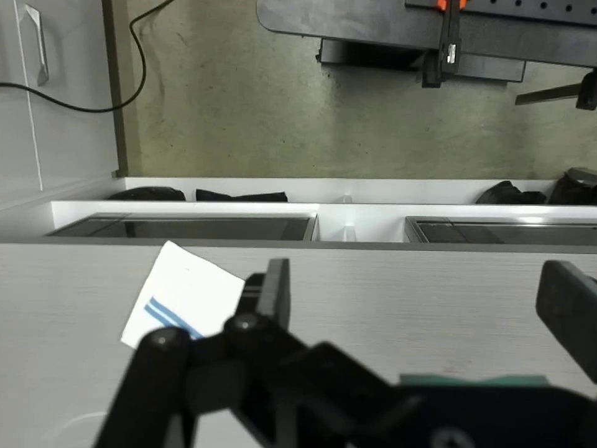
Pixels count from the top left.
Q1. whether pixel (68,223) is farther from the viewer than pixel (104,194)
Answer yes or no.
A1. no

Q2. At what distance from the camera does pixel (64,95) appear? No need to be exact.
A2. 1.2 meters

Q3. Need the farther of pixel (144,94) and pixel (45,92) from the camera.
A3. pixel (144,94)

